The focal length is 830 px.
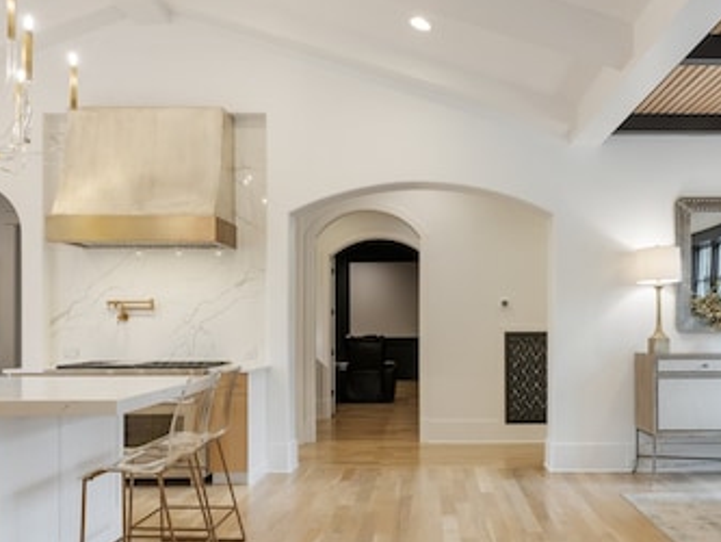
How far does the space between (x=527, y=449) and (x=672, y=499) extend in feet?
7.62

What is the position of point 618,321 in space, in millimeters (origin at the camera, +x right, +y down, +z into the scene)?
(1989, 391, 6219)

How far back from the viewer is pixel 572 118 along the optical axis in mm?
5878

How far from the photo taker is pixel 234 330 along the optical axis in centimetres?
644

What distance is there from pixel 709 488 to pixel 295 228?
3.66 m

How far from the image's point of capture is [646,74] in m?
4.36

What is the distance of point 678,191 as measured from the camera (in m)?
6.26

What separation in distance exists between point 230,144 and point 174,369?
1.79 meters

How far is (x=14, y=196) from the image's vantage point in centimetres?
646

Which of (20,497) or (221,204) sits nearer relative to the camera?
(20,497)

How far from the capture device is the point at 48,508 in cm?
360

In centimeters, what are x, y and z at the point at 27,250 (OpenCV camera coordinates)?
(-247, -14, 642)

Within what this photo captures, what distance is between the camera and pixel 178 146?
613 cm

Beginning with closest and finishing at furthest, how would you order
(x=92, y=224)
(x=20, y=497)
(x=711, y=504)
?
(x=20, y=497) < (x=711, y=504) < (x=92, y=224)

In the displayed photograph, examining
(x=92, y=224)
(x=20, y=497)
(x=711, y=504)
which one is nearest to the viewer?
(x=20, y=497)

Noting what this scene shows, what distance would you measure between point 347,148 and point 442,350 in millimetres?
2391

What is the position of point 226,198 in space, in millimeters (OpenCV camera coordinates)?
(-980, -527, 6290)

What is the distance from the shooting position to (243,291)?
6.47 meters

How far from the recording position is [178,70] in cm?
651

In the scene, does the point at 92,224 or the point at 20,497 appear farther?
the point at 92,224

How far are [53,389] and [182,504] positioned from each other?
1.97 metres

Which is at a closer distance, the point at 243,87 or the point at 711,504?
the point at 711,504

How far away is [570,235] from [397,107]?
64.4 inches
